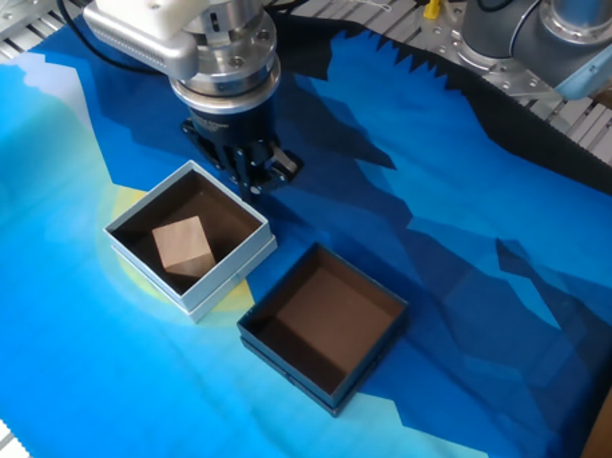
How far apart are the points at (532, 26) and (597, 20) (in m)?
0.111
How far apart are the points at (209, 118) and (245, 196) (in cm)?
14.4
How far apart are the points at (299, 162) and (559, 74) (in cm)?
48.8
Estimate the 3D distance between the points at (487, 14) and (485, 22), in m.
0.014
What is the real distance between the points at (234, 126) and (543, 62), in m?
0.551
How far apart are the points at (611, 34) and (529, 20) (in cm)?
12.0
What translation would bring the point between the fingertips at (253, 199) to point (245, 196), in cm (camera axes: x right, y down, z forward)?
-0.5, -0.2, -1.7
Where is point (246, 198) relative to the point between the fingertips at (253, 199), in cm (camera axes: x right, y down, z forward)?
-0.3, 0.0, -1.9
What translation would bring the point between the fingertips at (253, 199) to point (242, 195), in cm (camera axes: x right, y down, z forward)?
-0.7, -0.3, -1.8
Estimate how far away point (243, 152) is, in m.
0.551
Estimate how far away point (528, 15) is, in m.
0.888
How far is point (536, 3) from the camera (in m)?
0.885
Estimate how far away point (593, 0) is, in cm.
76.8
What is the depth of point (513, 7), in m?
0.897
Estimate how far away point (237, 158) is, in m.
0.560
